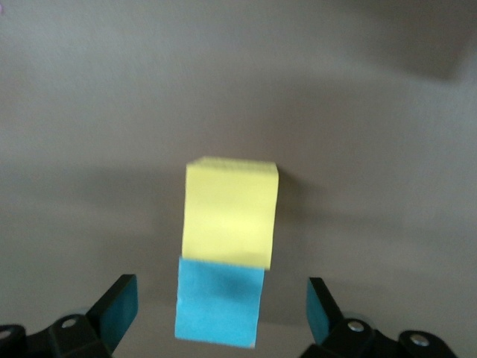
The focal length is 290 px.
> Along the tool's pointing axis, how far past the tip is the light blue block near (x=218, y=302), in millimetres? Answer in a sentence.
To be level with the light blue block near (x=218, y=302), the gripper must still advance 19 millimetres.
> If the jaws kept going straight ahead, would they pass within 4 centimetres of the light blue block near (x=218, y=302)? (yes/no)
Yes
